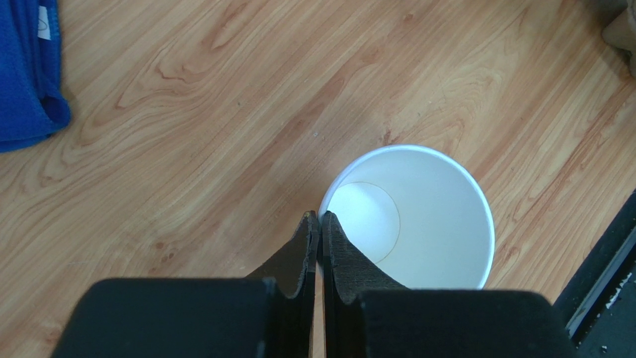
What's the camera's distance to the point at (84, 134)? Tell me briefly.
Somewhere near 9 inches.
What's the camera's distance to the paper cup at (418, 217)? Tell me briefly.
Somewhere near 8 inches.
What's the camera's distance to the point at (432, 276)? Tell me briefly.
Somewhere near 7 inches.
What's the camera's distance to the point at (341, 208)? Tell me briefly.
Somewhere near 9 inches.
